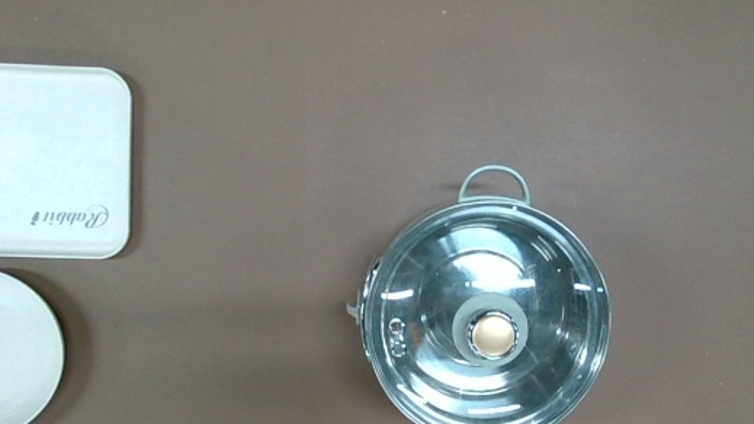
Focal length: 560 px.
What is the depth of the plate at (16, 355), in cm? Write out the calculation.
Physical size: about 15.7 cm
Edge pixels: (29, 286), (29, 423)
Size in pixels = 423 - 286 = 137 px
Depth = focal length * physical size / size in pixels = 560 * 15.7 / 137 = 64.2 cm
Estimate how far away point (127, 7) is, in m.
0.65
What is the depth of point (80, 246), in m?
0.65
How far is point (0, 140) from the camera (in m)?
0.64
